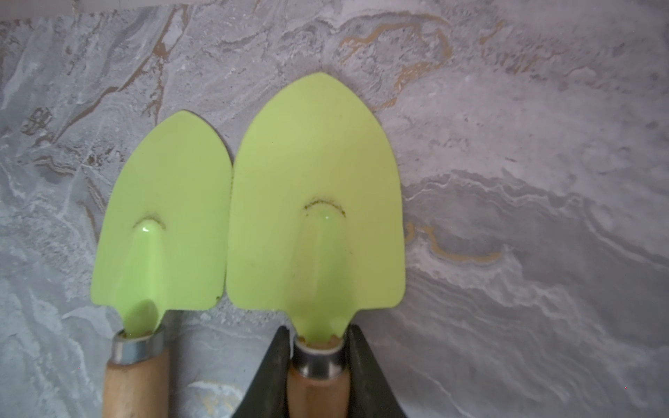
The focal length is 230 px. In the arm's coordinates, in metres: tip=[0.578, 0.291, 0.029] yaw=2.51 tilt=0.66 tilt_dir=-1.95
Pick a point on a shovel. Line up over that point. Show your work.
Shovel: pixel (159, 270)
Spot straight below the gripper: (322, 339)
Offset right in the image: about -0.070 m
Offset up in the image: about 0.026 m
Image right, in the arm's axes = (cos(yaw), sin(yaw)) = (cos(2.51), sin(2.51)) = (-0.807, 0.590)
Image up, in the arm's axes = (-sin(yaw), cos(yaw)) = (-0.590, -0.807)
Move = offset right * image right + offset up * image up = -0.070 * (-0.807, 0.590) + 0.026 * (-0.590, -0.807) = (0.041, -0.062) m
Target = tip + move = (0.578, 0.291) + (0.041, -0.062) = (0.619, 0.229) m
Distance to move = sqrt(0.041^2 + (-0.062)^2) = 0.074 m
Lined up already (within 0.02 m)? 0.074 >= 0.02, so no
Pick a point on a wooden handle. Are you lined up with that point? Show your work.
Wooden handle: pixel (136, 394)
Spot straight below the gripper: (322, 339)
Offset right in the image: about -0.070 m
Offset up in the image: about -0.018 m
Image right, in the arm's axes = (cos(yaw), sin(yaw)) = (cos(2.51), sin(2.51)) = (-0.807, 0.590)
Image up, in the arm's axes = (-sin(yaw), cos(yaw)) = (-0.590, -0.807)
Move = offset right * image right + offset up * image up = -0.070 * (-0.807, 0.590) + (-0.018) * (-0.590, -0.807) = (0.067, -0.027) m
Target = tip + move = (0.578, 0.291) + (0.067, -0.027) = (0.645, 0.264) m
Distance to move = sqrt(0.067^2 + (-0.027)^2) = 0.072 m
Lined up (within 0.02 m)? 0.072 >= 0.02, so no
